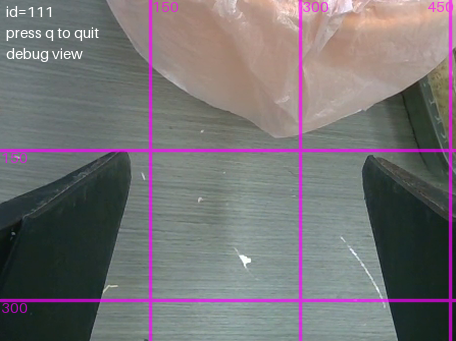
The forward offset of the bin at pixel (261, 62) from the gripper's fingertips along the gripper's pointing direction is 2 inches.
